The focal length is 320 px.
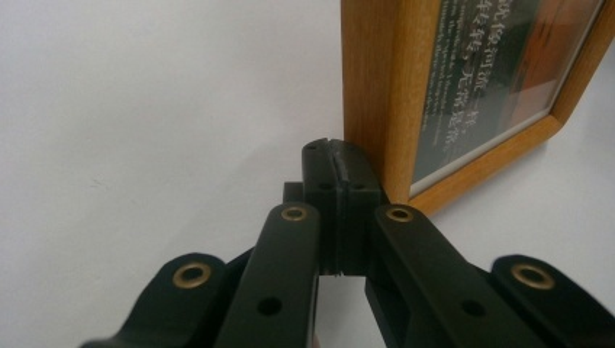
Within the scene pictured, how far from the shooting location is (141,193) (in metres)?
0.121

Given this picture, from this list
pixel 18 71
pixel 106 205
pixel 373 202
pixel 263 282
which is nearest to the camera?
pixel 263 282

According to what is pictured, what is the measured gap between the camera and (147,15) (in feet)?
0.536

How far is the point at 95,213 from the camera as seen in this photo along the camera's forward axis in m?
0.115

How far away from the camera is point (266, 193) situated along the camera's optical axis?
129 mm

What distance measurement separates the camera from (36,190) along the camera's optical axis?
115mm

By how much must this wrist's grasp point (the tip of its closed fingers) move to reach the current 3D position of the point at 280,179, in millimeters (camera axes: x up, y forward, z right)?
(-7, 26, -16)

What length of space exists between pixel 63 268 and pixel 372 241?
10.3 centimetres

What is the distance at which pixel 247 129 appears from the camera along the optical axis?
142mm

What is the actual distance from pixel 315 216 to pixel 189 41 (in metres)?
0.131

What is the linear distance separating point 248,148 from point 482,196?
4.24 inches

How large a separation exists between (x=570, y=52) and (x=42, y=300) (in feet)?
0.685

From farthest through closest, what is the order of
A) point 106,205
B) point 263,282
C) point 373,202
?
1. point 106,205
2. point 373,202
3. point 263,282

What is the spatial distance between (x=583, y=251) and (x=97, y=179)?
0.206 metres

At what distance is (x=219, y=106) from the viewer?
0.476ft

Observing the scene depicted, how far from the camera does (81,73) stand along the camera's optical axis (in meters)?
0.142

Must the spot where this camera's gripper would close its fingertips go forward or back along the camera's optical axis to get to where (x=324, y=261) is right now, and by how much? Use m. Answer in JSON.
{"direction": "back", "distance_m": 0.023}

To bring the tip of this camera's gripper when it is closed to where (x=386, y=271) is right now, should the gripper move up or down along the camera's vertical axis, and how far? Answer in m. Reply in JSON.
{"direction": "down", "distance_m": 0.027}

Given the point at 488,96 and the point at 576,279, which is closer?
the point at 488,96

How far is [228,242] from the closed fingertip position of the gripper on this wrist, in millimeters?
47

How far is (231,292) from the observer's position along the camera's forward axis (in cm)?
6.3

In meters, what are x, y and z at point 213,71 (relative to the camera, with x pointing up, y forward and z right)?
(0.050, 0.153, -0.046)

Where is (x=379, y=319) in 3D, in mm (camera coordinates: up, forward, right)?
(-35, 75, 17)

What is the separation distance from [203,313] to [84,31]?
165 millimetres

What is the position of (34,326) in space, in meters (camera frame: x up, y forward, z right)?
(-0.047, 0.097, -0.085)

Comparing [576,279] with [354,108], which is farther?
[576,279]

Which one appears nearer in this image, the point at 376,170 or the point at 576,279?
the point at 376,170
